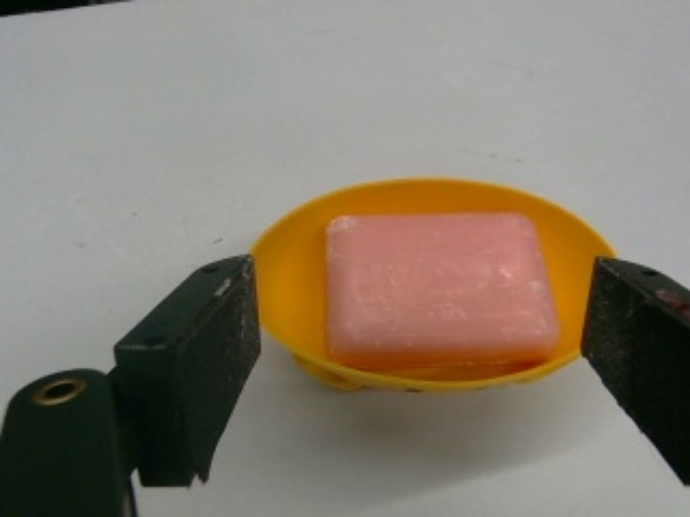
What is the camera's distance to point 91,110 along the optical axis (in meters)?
0.262

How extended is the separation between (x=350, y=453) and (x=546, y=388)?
85 mm

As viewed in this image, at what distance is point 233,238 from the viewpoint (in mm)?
224

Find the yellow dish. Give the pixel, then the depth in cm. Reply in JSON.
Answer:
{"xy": [292, 259], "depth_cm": 16.9}

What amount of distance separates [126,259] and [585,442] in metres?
0.213

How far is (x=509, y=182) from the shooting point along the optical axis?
24.0 cm

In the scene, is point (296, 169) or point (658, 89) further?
point (658, 89)

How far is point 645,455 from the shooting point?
0.177m

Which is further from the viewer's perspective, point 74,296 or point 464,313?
point 74,296

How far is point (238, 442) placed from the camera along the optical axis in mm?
182

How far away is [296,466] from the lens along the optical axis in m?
0.178

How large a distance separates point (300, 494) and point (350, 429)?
0.029 meters

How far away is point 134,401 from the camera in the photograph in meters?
0.067

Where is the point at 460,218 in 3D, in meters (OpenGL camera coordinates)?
(0.041, 0.014, -0.164)

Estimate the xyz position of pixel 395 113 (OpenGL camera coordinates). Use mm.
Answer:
(29, 82, -262)

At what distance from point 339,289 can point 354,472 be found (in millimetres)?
75

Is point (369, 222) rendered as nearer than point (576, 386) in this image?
Yes

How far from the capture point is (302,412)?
187mm
